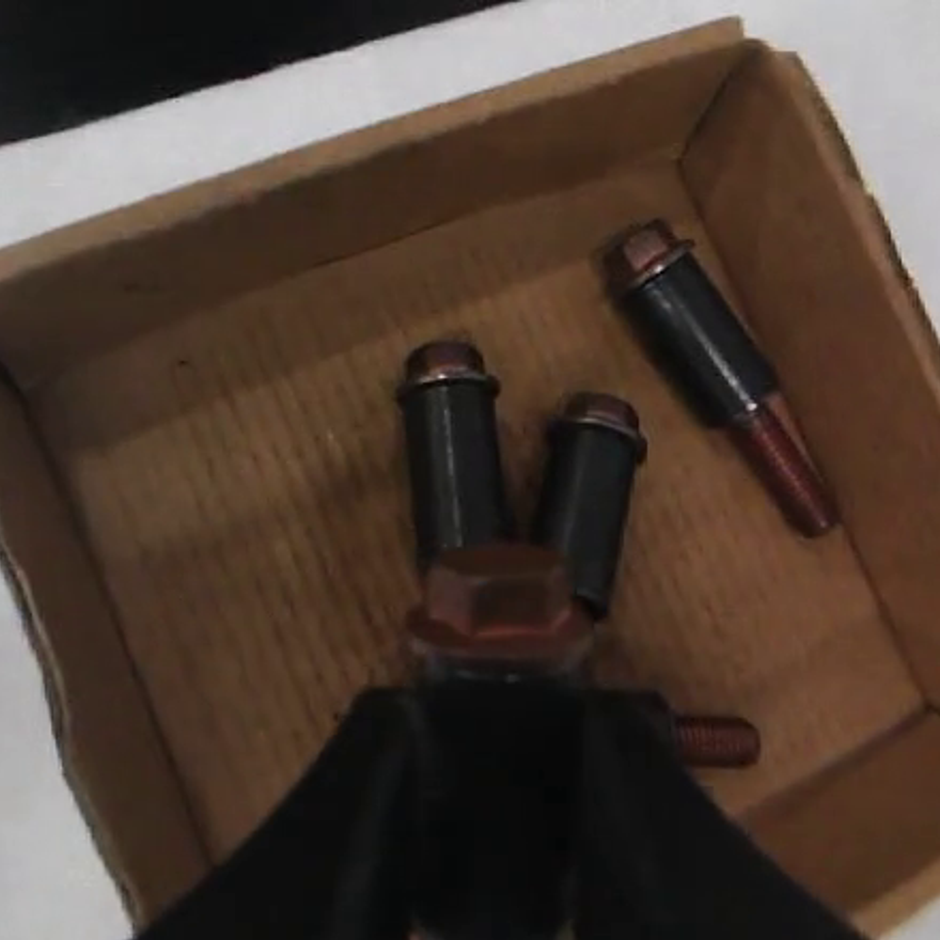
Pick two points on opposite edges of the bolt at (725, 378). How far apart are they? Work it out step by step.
Real size ~ 7.4 cm
Opposite edges: (628, 232), (827, 531)
Size in the image = sqrt((827 - 628)**2 + (531 - 232)**2) = 359 px
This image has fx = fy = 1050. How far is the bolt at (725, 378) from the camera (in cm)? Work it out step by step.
Depth = focal length * real size / size in the image = 1050 * 7.4 / 359 = 21.6 cm
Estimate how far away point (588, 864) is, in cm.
10.1
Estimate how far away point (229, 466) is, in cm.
19.9
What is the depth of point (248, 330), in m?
0.204
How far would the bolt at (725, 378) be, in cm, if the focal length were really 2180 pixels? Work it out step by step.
Depth = focal length * real size / size in the image = 2180 * 7.4 / 359 = 44.9 cm
